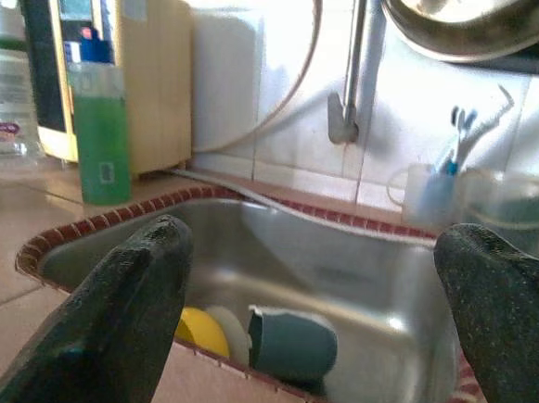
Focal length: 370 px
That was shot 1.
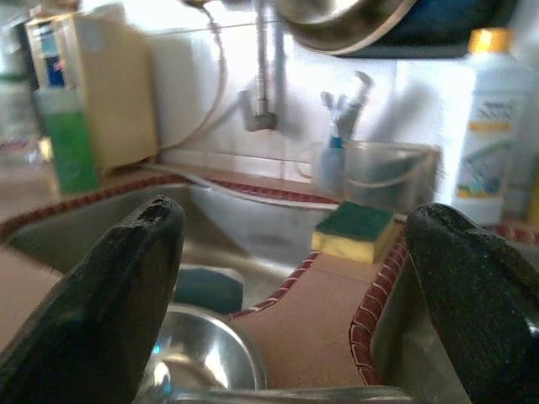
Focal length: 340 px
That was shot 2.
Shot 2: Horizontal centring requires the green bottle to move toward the right.
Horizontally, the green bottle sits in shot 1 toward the left.
